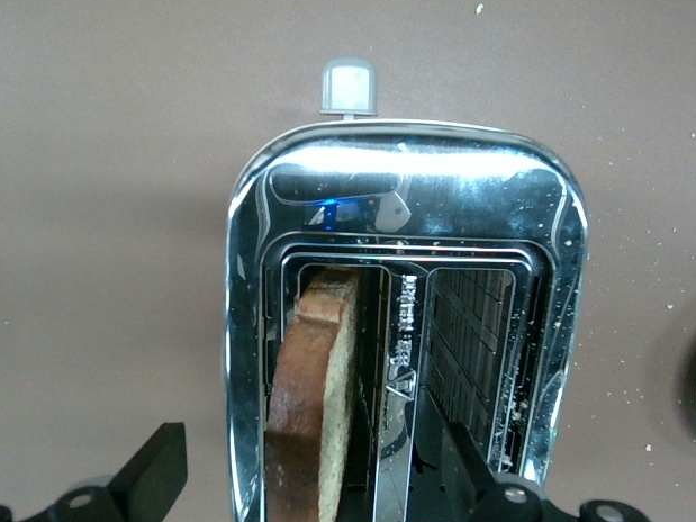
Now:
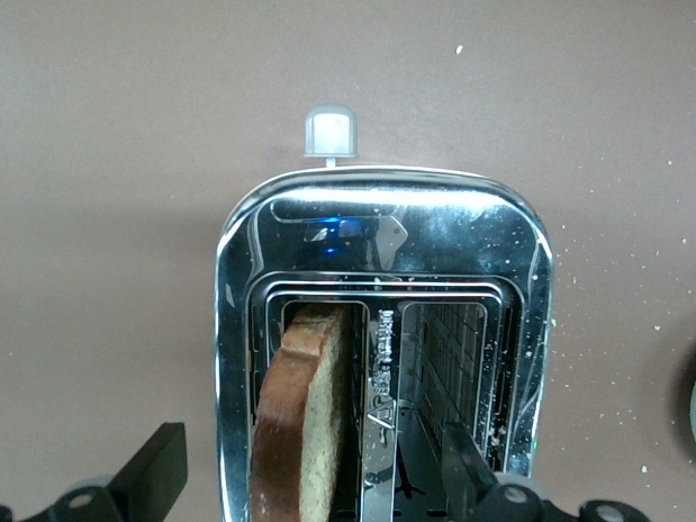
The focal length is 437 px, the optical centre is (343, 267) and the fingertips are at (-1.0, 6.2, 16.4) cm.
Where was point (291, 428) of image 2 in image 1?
[311, 397]
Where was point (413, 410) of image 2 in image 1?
[421, 385]
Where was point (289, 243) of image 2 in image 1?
[308, 201]
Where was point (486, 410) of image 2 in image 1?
[509, 382]
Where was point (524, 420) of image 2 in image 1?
[549, 393]
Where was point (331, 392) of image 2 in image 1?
[347, 362]
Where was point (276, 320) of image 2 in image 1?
[291, 284]
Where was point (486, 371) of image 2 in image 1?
[511, 342]
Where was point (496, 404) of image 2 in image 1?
[519, 377]
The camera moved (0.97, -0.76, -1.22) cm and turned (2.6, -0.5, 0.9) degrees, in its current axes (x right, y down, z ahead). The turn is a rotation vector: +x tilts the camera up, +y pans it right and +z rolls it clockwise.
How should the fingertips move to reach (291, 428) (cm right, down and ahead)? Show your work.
In image 1: (311, 397)
Lens distortion: small
Corrected for the turn = (311, 397) rotated by (-2.6, 0.5, -0.9) degrees = (317, 419)
Disparity in x = 317 - 291 = 26 px
Pixels from centre = 317 - 343 = -26 px
Depth = (focal length * move right - pixels from centre * move ahead) / disparity = (437 * 0.97 - (-26) * (-1.22)) / 26 = (423.89 - 31.72) / 26 = 392.17 / 26 = 15.1 cm
Right of the camera = (x - centre x) * depth / focal length = (291 - 343) * 15.1 / 437 = -1.8 cm
Down from the camera = (y - centre y) * depth / focal length = (428 - 267) * 15.1 / 437 = 5.6 cm
Offset = (right, down, depth) - fingertips = (-1.8, 5.6, 15.1) - (-1.0, 6.2, 16.4) = (-0.8, -0.6, -1.3) cm
Between the fingers? yes
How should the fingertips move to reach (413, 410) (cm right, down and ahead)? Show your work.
In image 1: (421, 385)
Lens distortion: small
Corrected for the turn = (421, 385) rotated by (-2.6, 0.5, -0.9) degrees = (428, 405)
Disparity in x = 428 - 413 = 15 px
Pixels from centre = 428 - 343 = 85 px
Depth = (focal length * move right - pixels from centre * move ahead) / disparity = (437 * 0.97 - 85 * (-1.22)) / 15 = (423.89 - (-103.7)) / 15 = 527.59 / 15 = 35.2 cm
Right of the camera = (x - centre x) * depth / focal length = (413 - 343) * 35.2 / 437 = 5.6 cm
Down from the camera = (y - centre y) * depth / focal length = (410 - 267) * 35.2 / 437 = 11.5 cm
Offset = (right, down, depth) - fingertips = (5.6, 11.5, 35.2) - (-1.0, 6.2, 16.4) = (6.6, 5.3, 18.8) cm
Between the fingers? no
